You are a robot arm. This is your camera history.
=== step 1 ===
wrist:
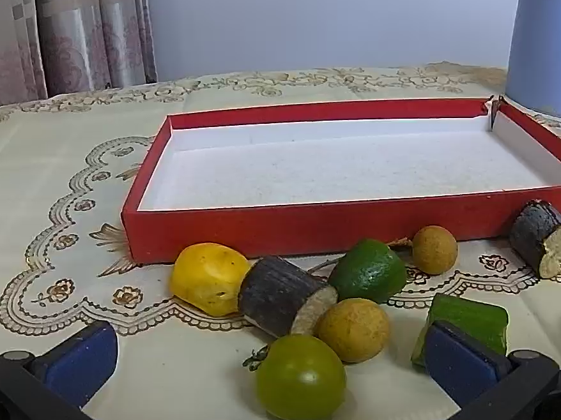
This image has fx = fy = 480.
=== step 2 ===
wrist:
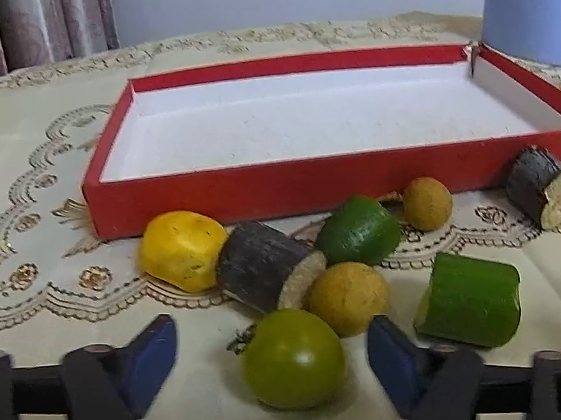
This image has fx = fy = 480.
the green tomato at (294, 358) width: 3 cm
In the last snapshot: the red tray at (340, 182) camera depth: 24 cm
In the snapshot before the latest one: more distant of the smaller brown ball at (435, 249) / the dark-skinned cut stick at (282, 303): the smaller brown ball
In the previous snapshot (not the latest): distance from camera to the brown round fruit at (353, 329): 20 cm
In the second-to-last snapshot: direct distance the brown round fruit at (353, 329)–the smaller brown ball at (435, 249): 8 cm
